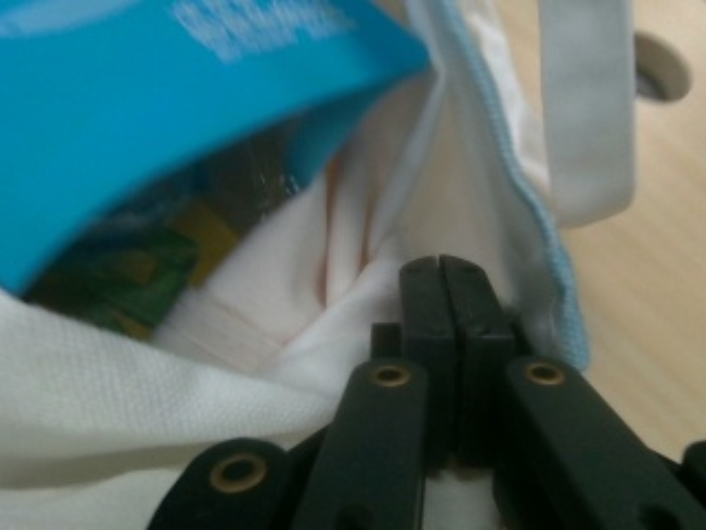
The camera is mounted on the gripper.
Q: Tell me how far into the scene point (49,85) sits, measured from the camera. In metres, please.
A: 0.084 metres, roughly.
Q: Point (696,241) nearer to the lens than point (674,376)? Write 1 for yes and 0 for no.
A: 0
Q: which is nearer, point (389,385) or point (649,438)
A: Point (389,385), I think.
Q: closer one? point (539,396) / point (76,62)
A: The nearer one is point (539,396).
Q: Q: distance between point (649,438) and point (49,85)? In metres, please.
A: It's about 0.199 metres.
